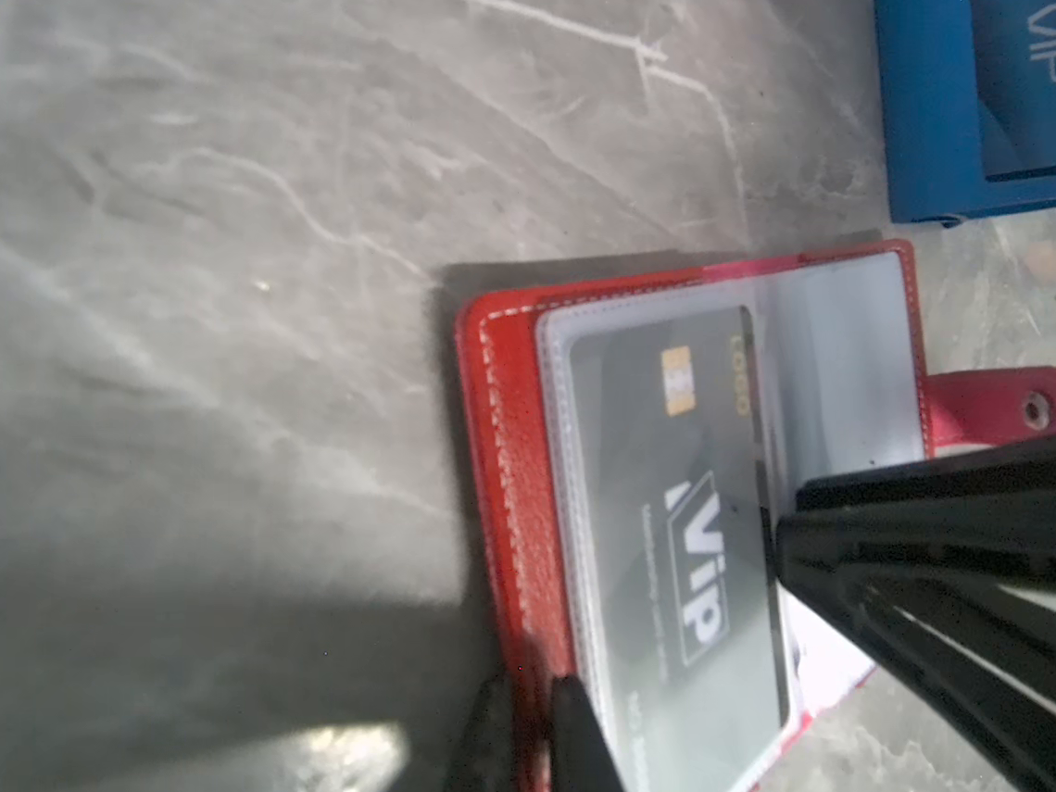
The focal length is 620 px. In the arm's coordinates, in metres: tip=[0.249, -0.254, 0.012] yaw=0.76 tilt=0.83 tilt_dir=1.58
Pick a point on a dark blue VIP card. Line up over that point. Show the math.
Dark blue VIP card: pixel (1027, 18)
Where the gripper would land: (506, 701)
Gap right in the picture ~ 0.157 m
Gap up in the picture ~ 0.150 m
Picture right, in the arm's axes = (cos(yaw), sin(yaw)) = (cos(0.76), sin(0.76)) = (0.725, 0.689)
Picture up, in the arm's axes = (-sin(yaw), cos(yaw)) = (-0.689, 0.725)
Move = gap right * picture right + gap up * picture up = 0.157 * (0.725, 0.689) + 0.150 * (-0.689, 0.725) = (0.010, 0.217) m
New position = tip + move = (0.249, -0.254) + (0.010, 0.217) = (0.259, -0.037) m
Distance to move = sqrt(0.010**2 + 0.217**2) = 0.217 m
Lined up before the move (within 0.02 m)? 0.217 >= 0.02, so no
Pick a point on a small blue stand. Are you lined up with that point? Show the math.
Small blue stand: pixel (921, 39)
Where the gripper would land: (506, 701)
Gap right in the picture ~ 0.141 m
Gap up in the picture ~ 0.149 m
Picture right, in the arm's axes = (cos(yaw), sin(yaw)) = (cos(0.76), sin(0.76)) = (0.725, 0.689)
Picture up, in the arm's axes = (-sin(yaw), cos(yaw)) = (-0.689, 0.725)
Move = gap right * picture right + gap up * picture up = 0.141 * (0.725, 0.689) + 0.149 * (-0.689, 0.725) = (0.000, 0.205) m
New position = tip + move = (0.249, -0.254) + (0.000, 0.205) = (0.249, -0.049) m
Distance to move = sqrt(0.000**2 + 0.205**2) = 0.205 m
Lined up (within 0.02 m)? 0.205 >= 0.02, so no
